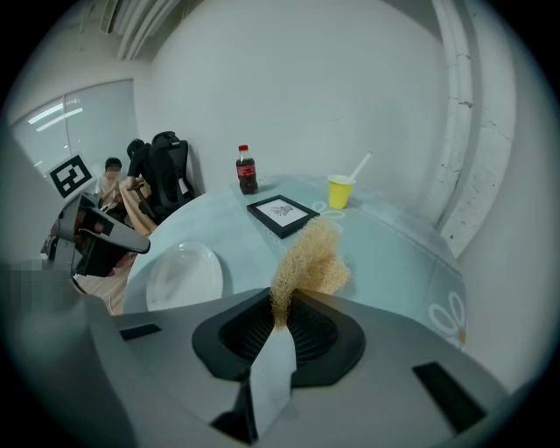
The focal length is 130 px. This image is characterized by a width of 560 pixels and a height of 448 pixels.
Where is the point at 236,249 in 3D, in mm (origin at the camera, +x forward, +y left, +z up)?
(231, 81, -47)

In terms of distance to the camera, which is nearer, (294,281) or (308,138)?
(294,281)

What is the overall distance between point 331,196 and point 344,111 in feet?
1.824

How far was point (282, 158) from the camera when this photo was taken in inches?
31.43

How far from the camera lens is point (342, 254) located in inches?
8.41

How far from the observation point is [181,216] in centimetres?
34.1

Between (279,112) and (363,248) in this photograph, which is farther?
(279,112)

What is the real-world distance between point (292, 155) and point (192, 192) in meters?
1.224

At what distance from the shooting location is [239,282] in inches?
6.99

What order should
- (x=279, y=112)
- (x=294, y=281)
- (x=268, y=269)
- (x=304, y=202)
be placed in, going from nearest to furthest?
(x=294, y=281) < (x=268, y=269) < (x=304, y=202) < (x=279, y=112)

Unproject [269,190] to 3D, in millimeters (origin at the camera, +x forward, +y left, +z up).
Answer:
(470, 42, 122)

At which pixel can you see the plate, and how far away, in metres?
(185, 276), 0.176 metres

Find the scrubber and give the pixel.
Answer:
(311,258)

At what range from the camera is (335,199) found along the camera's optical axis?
331mm

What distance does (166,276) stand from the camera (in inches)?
6.72

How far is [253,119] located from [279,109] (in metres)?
0.197

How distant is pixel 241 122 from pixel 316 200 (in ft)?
2.758

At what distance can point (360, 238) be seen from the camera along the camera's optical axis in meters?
0.243

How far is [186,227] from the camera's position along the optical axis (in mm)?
293
